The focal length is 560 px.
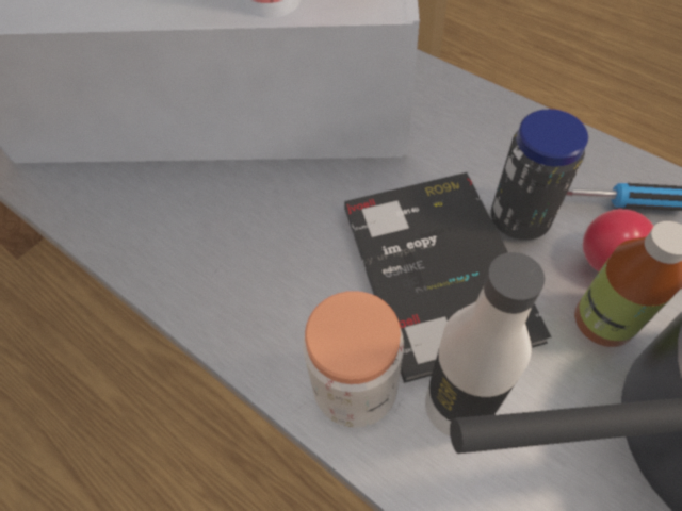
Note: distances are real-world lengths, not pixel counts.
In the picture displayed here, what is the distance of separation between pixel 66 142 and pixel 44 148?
0.033m

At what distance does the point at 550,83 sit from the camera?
1.757 meters

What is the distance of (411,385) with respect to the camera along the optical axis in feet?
1.681

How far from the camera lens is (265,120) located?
0.615 m

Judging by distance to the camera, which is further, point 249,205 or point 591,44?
point 591,44

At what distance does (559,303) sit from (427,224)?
0.153m

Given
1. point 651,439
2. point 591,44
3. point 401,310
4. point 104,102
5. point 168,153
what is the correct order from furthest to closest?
point 591,44 > point 168,153 > point 104,102 > point 401,310 > point 651,439

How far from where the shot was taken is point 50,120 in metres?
0.620

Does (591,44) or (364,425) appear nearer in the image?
(364,425)

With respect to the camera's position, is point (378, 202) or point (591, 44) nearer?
point (378, 202)

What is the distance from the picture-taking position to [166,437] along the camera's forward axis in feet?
3.995

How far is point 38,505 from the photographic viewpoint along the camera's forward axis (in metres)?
1.154

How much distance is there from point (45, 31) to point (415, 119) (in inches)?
16.05

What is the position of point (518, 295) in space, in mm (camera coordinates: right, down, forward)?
(95, 21, 299)

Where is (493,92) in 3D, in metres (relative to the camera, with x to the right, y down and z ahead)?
(0.195, -0.208, 0.712)

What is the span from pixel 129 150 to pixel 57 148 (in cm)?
8.5

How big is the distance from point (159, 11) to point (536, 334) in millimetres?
470

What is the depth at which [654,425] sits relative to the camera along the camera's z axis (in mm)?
370

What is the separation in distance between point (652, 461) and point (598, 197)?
0.909 feet

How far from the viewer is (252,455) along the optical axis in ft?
3.904

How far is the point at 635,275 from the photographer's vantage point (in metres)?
0.441

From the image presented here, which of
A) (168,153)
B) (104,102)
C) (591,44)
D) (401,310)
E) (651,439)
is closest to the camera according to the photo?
(651,439)

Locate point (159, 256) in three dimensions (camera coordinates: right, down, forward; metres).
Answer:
(-0.195, 0.001, 0.600)
